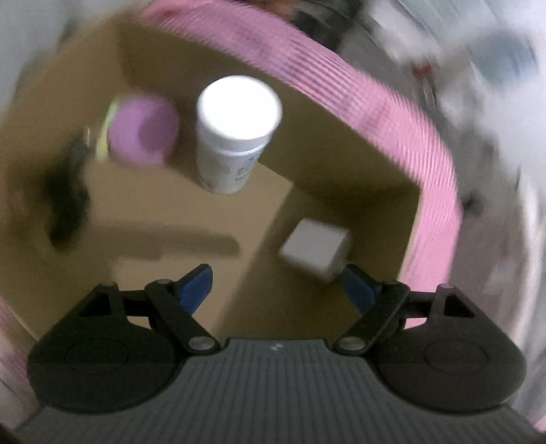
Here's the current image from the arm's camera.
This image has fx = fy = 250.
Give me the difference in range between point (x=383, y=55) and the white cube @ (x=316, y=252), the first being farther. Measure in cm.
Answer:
96.3 cm
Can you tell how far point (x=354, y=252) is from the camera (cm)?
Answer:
22.2 cm
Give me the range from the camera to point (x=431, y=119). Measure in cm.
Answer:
115.0 cm
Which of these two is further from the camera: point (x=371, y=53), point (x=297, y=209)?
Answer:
point (x=371, y=53)
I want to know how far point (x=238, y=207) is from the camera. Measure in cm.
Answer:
23.9 cm
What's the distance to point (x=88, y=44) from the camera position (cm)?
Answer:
13.7 cm
